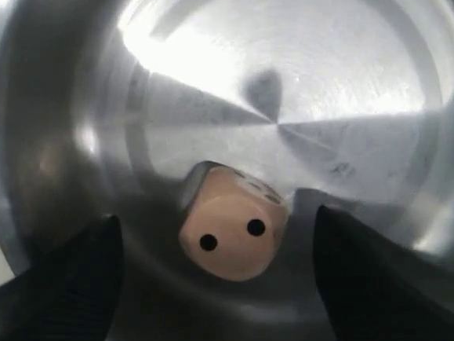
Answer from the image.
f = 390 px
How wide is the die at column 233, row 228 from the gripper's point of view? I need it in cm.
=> 3.0 cm
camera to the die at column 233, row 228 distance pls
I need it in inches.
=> 4.7 in
